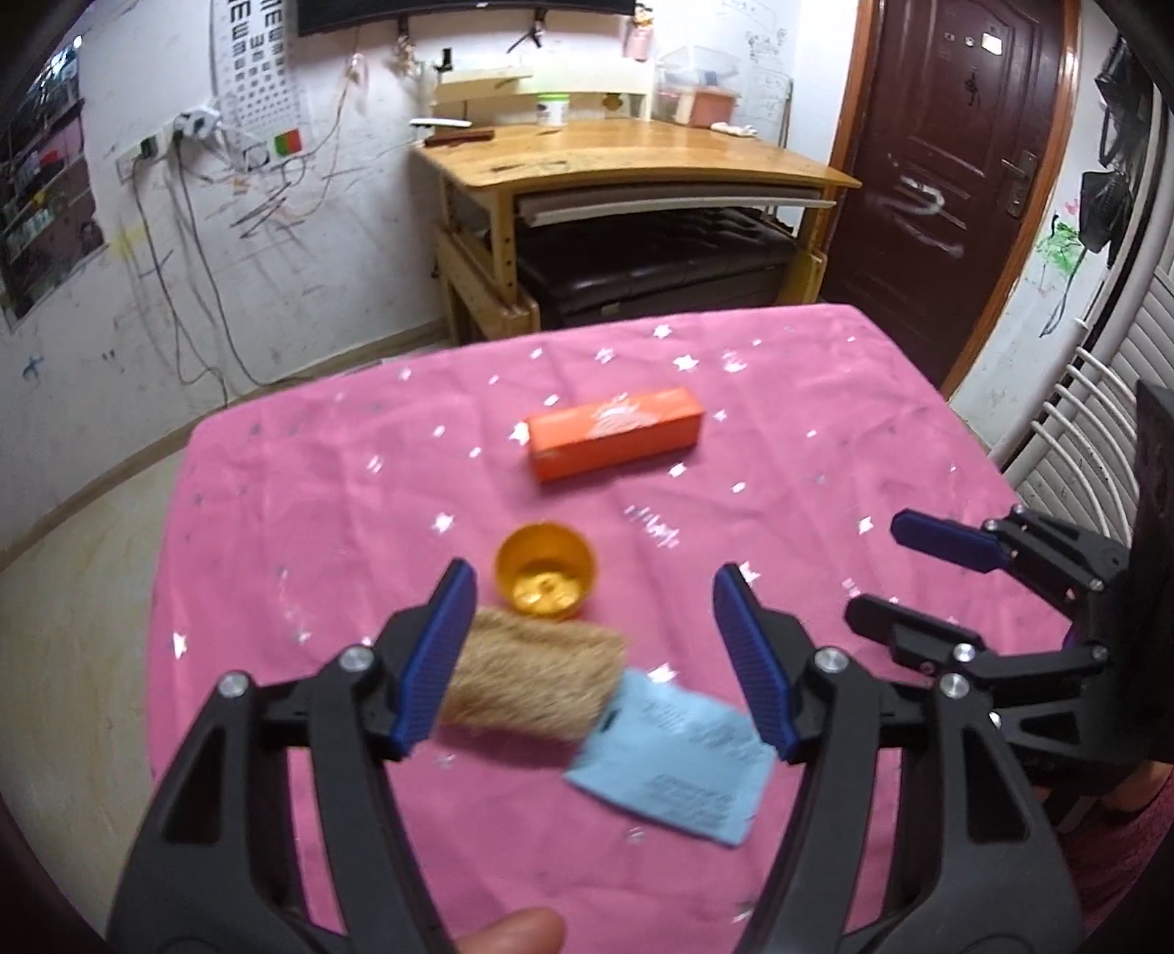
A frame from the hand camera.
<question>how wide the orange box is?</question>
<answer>1.3 inches.</answer>
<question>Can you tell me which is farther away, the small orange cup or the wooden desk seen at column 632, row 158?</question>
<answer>The wooden desk.</answer>
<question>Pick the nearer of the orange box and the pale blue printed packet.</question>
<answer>The pale blue printed packet.</answer>
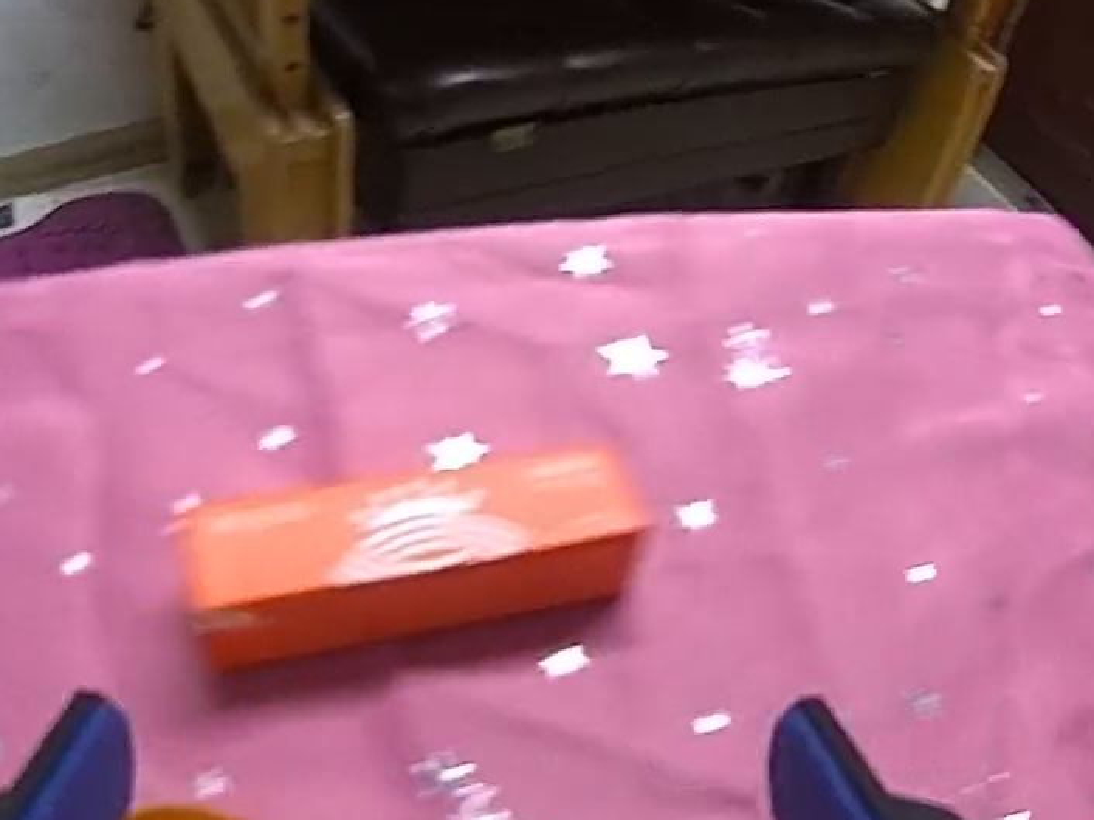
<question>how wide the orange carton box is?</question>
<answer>1.3 inches.</answer>
